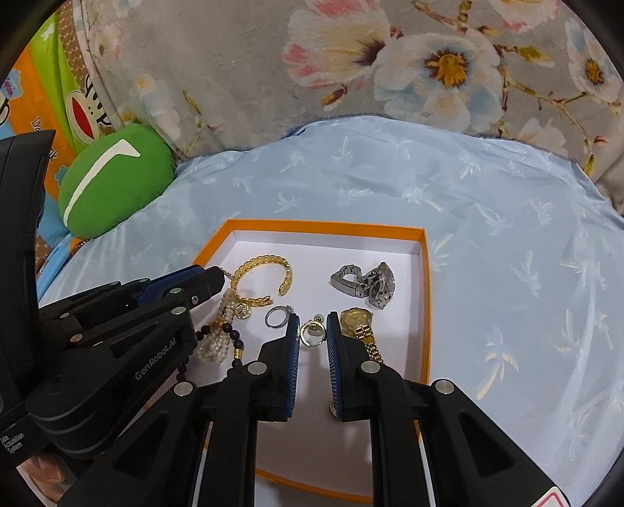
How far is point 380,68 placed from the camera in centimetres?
27.0

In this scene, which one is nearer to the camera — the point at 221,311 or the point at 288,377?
the point at 288,377

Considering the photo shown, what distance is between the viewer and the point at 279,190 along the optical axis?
0.333 m

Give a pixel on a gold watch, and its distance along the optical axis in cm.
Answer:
[357,321], 16.1 cm

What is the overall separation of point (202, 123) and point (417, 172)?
0.436m

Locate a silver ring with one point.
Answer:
[279, 315]

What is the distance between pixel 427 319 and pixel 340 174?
9.35 inches

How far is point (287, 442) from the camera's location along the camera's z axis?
12.2 cm

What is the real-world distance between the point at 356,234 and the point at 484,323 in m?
0.139

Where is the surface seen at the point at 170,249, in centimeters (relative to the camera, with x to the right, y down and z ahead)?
(-19.6, -1.7, 29.0)

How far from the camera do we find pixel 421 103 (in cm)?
29.9

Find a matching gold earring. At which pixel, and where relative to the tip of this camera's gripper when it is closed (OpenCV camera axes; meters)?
[312, 332], offset (-0.002, 0.004, 0.008)

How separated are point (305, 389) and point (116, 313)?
0.133 m

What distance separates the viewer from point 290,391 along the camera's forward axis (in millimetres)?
72

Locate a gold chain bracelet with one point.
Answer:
[259,268]

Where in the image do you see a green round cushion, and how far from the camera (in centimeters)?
(113, 183), 38.8 centimeters

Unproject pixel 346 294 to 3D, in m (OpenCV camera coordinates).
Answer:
(0.027, 0.027, 0.198)

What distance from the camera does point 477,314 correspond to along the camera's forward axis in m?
0.159

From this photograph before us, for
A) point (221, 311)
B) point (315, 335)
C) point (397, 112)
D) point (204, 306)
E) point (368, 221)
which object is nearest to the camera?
point (315, 335)

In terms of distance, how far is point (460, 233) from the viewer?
0.219 m

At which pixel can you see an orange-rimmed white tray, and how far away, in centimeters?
(426,296), 15.8 centimeters

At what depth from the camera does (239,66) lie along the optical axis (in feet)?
0.997

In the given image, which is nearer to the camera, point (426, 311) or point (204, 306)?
point (426, 311)
